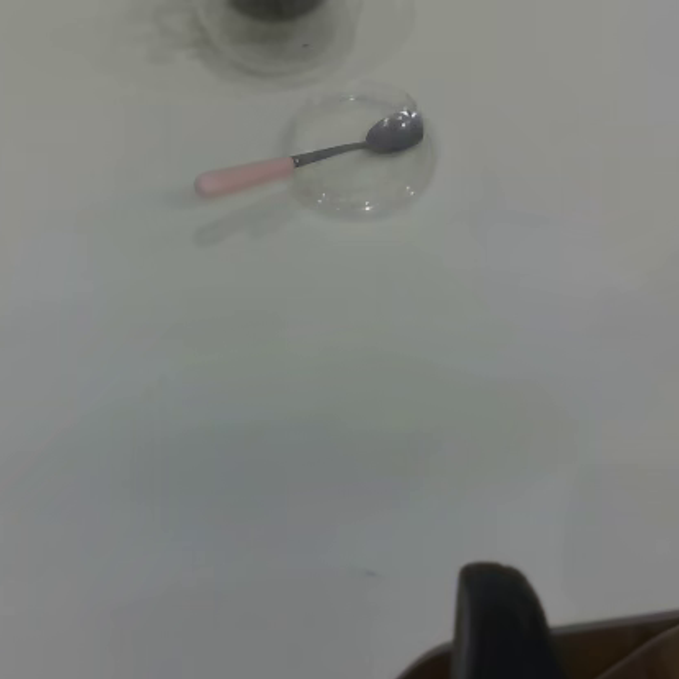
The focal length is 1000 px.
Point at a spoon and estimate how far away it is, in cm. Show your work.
Location: (397, 132)
Edges: (201, 194), (421, 124)
Span in pixels = sqrt((421 - 201)^2 + (194 - 124)^2) = 231 px
True span: about 13.3 cm
Depth = focal length * true span / span in pixels = 1000 * 13.3 / 231 = 57.6 cm
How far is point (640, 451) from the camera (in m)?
0.497
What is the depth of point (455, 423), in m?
0.506
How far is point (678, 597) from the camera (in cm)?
46.7
